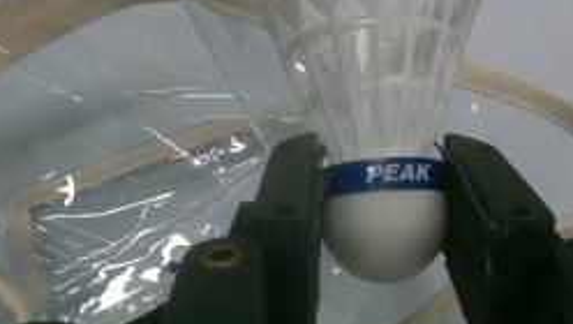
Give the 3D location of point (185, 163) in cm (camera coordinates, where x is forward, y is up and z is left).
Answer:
(30.7, 0.0, 5.9)

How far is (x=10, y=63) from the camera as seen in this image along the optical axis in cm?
23.4

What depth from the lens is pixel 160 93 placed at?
32.0cm

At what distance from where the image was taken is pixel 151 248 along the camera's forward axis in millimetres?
290

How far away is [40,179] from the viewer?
0.964 feet

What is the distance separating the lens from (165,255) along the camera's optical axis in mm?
290

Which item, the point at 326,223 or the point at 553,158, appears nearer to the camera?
the point at 326,223

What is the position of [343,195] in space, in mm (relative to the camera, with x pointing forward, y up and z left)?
(92, -6, -11)

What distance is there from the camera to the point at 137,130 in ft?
1.017

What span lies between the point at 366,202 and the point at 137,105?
253mm

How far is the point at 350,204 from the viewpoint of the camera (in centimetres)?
9.1

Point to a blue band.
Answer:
[382,177]

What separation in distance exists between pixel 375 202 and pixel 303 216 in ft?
0.057

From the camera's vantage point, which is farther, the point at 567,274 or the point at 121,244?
the point at 121,244

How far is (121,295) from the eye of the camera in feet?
0.923

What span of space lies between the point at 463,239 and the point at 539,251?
0.58 inches

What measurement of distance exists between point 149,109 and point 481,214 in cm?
26.7

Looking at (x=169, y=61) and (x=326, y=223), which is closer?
(x=326, y=223)
